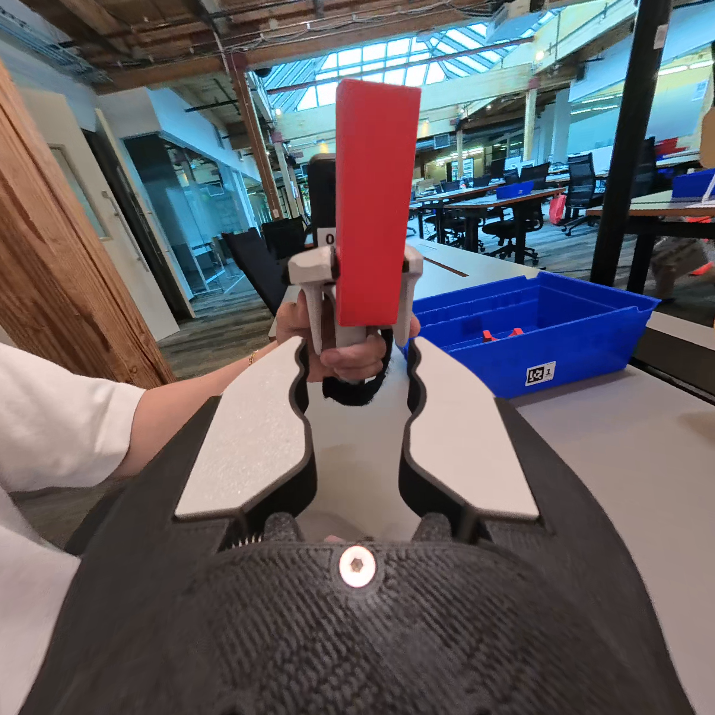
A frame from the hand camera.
**Next: point (135,25) or the black-and-white square tag at (540,373), which is closer to the camera?**
The black-and-white square tag at (540,373)

**Tell me the distance from the viewpoint to the blue plastic bin at (572,348).**
38.5 cm

**If I'm looking through this camera, how far away is point (616,374)?**
42.0 cm

**Estimate the camera's range to point (597,302).**
45.3 cm

**From where this photo was taken, how far away is point (534,256)?**
357.9 cm

**At what distance from the camera does point (37,549) appear?**
25.9 cm

**how much further back is point (453,2) compared to point (86,372)**
330.8 cm

**Estimate, in the real 3D scene, the distance from the blue plastic bin at (572,348) to point (534,256).**
386.9 cm

